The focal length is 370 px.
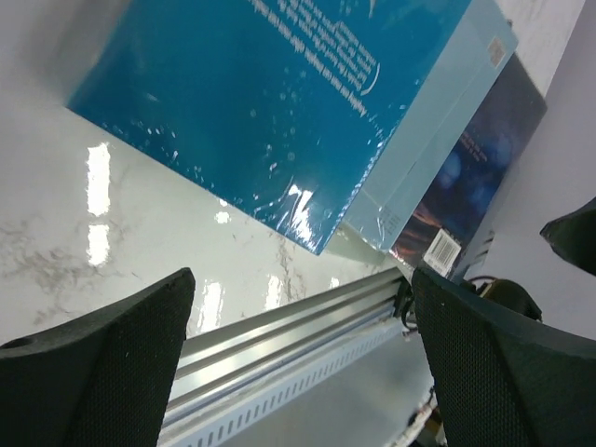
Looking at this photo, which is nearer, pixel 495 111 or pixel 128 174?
pixel 128 174

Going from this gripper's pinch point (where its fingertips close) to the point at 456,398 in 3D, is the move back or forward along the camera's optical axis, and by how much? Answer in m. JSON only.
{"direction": "back", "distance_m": 0.049}

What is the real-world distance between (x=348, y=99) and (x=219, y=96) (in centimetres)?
7.5

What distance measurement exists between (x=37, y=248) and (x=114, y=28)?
0.11m

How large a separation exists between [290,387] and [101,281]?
0.27 m

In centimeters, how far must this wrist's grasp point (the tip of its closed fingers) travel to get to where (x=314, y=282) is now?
21.4

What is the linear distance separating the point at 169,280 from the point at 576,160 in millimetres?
799

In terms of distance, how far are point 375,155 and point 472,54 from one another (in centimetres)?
14.2

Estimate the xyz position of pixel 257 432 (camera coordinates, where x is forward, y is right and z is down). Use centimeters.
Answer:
(39.1, -5.0, 22.4)

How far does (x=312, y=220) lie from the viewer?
216 mm

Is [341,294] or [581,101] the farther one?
[581,101]

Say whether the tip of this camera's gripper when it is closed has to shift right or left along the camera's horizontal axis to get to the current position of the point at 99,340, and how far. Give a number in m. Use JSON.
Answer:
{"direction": "left", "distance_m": 0.044}

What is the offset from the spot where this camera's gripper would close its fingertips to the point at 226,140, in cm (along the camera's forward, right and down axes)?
(2.7, -3.5, -6.0)

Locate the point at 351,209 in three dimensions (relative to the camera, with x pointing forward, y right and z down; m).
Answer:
(0.255, 0.034, -0.010)

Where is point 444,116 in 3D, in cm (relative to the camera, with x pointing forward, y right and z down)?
(28.2, 11.0, -8.4)

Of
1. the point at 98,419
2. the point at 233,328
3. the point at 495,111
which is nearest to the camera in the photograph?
the point at 98,419

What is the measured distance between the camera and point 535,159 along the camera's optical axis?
718 mm

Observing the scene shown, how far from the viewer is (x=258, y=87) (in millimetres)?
176

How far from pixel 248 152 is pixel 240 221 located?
8.6cm

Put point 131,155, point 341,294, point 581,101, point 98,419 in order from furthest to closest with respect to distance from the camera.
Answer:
point 581,101
point 341,294
point 131,155
point 98,419

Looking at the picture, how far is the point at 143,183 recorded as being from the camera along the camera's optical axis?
0.20 metres

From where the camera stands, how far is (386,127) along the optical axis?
224 mm

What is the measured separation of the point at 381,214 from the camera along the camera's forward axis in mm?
268

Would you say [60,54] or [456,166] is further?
[456,166]

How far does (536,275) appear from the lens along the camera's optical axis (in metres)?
0.76

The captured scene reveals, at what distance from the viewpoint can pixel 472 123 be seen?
31.0cm

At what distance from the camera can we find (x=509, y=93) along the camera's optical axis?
0.33m
